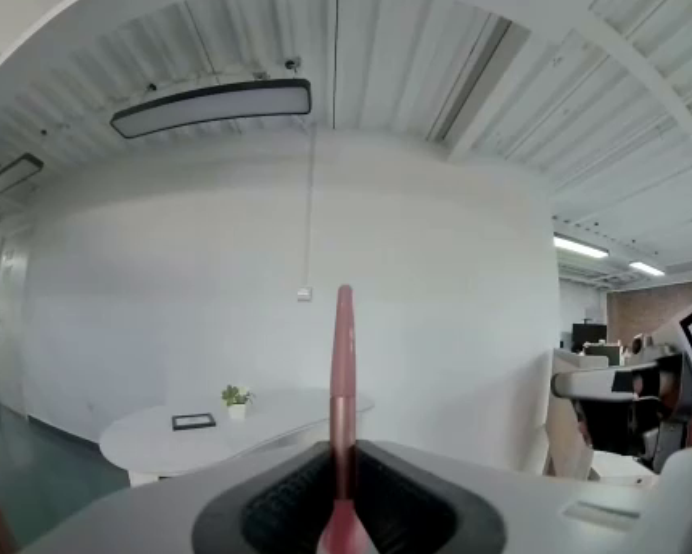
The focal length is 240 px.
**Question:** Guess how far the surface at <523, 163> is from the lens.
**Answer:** ~6 ft

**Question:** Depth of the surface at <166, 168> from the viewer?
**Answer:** ~5 ft

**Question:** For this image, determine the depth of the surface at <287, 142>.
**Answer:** ~6 ft

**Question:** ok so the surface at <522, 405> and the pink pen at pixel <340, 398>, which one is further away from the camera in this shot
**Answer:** The surface at <522, 405>

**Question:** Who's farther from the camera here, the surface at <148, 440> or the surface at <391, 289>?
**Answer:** The surface at <391, 289>

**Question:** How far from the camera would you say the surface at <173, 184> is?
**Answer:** ~5 ft

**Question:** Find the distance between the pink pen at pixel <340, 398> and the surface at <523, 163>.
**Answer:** ~9 ft

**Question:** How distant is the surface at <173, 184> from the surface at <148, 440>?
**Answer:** ~6 ft

